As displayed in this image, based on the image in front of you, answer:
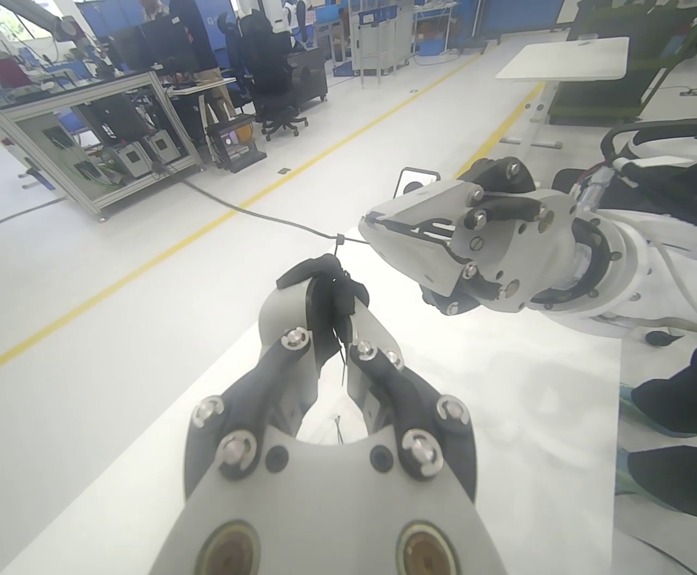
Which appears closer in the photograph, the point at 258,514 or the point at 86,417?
the point at 258,514

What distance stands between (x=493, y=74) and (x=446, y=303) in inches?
209.15

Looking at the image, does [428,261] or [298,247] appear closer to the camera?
[428,261]

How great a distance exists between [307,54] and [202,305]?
4.041m

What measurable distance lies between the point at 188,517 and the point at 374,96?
4.957 meters

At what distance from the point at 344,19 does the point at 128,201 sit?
5.809m

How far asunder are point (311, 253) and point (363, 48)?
496.5 centimetres

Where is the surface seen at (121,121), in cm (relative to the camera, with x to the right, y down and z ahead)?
(-216.0, -165.2, 244.7)

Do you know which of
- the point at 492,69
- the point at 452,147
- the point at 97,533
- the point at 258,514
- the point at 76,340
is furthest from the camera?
the point at 492,69

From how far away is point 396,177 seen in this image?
7.086ft

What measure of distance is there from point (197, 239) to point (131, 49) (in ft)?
6.882

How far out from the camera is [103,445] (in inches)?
40.87

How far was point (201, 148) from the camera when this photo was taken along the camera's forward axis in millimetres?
2959

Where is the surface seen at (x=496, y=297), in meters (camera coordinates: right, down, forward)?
(0.090, 0.006, 0.136)

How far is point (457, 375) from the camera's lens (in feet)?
1.355

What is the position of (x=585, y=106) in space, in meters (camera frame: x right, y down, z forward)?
(2.261, -1.614, 2.194)

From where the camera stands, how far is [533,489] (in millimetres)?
310

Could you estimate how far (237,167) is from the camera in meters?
2.721

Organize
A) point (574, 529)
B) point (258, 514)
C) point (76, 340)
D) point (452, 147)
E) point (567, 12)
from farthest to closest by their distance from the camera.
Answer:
point (567, 12), point (452, 147), point (76, 340), point (574, 529), point (258, 514)

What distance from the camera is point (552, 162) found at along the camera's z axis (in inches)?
76.73

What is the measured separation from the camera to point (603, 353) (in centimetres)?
40.0

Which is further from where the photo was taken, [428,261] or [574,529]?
[574,529]

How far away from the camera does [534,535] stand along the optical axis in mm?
285
